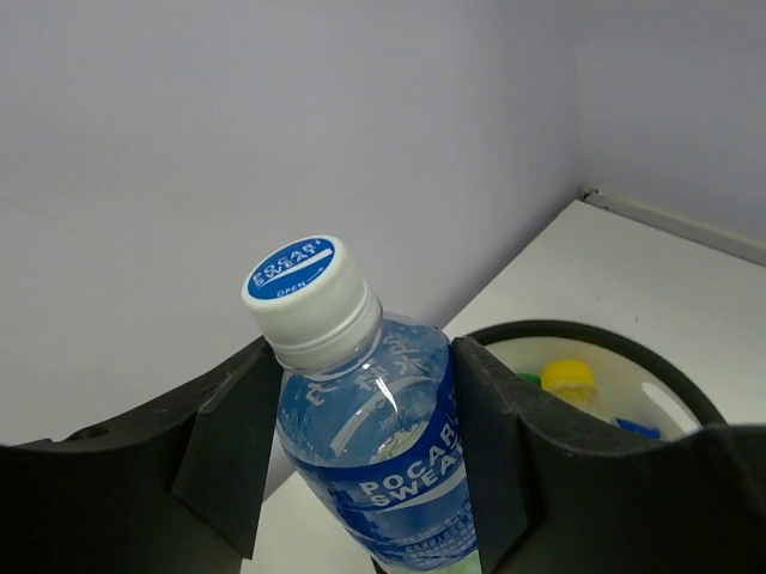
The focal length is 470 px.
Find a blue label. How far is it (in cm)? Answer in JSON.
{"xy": [296, 266], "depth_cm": 12.2}
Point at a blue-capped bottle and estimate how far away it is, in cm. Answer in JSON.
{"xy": [368, 433], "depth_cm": 12.2}
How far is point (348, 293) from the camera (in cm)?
11.9
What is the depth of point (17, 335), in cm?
34.7
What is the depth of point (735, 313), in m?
0.501
